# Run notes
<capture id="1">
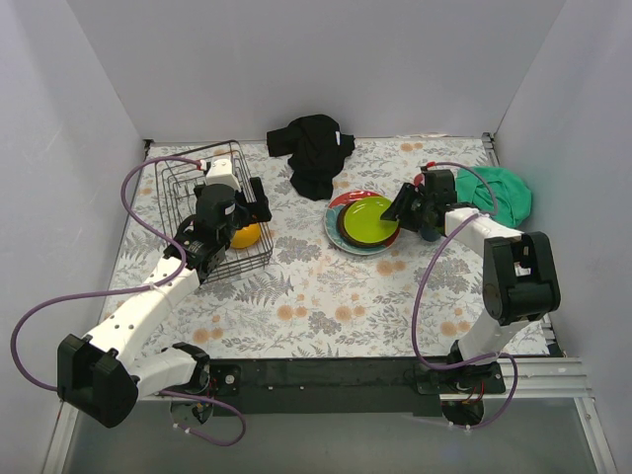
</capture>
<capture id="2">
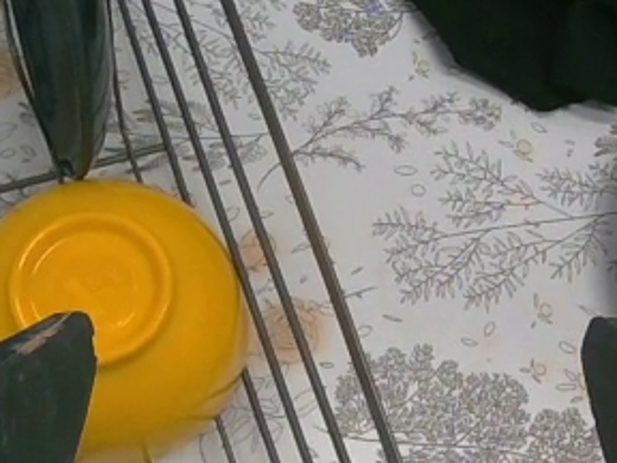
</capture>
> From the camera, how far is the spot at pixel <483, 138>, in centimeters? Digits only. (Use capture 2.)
41.2
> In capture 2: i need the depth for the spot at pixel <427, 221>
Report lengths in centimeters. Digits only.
39.3
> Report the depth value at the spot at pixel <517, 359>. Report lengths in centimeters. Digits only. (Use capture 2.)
37.9
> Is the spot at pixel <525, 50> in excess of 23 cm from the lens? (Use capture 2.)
yes
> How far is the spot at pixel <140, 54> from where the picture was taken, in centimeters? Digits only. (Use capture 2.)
39.4
